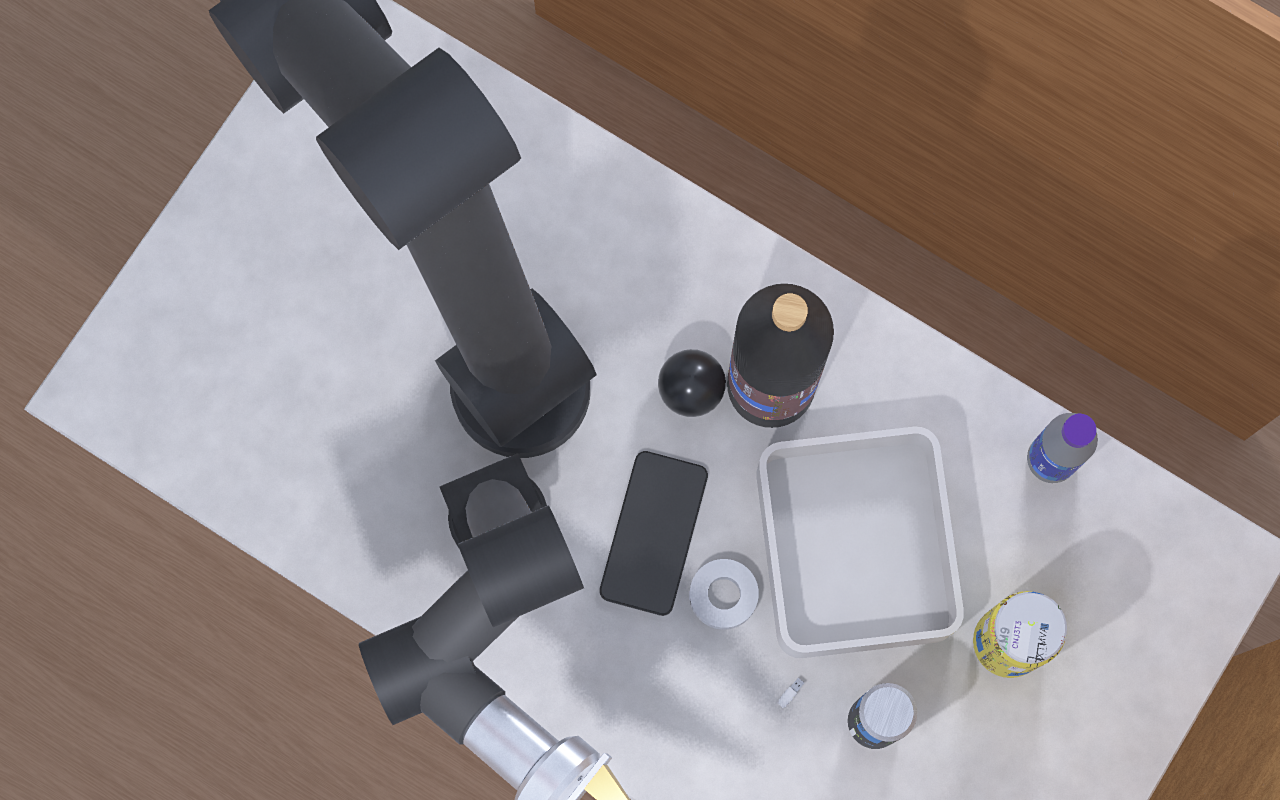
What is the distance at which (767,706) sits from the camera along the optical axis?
2.279 meters

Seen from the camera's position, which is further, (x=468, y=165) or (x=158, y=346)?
(x=158, y=346)

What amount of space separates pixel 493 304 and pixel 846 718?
0.585m

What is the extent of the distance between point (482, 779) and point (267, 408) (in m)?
0.954

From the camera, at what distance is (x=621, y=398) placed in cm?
234.0

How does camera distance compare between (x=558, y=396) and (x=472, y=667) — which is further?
(x=558, y=396)

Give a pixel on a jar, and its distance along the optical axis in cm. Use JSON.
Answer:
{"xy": [1020, 634], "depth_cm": 215.1}

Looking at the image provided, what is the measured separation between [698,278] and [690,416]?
0.151 meters

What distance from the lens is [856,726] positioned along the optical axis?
2196mm

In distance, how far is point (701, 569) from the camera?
90.01 inches

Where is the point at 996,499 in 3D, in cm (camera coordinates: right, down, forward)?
(35.1, 9.8, 231.9)

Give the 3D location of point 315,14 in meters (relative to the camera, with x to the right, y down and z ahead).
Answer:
(-0.261, -0.310, 1.898)

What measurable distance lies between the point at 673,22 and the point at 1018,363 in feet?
2.231

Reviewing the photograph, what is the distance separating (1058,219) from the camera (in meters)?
2.874

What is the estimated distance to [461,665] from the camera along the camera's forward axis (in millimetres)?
1920

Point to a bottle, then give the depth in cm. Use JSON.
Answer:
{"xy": [1062, 447], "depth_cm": 220.2}

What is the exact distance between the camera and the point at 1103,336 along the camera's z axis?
3.175 metres

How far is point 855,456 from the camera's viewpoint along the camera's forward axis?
7.626 ft

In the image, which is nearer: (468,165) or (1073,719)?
(468,165)
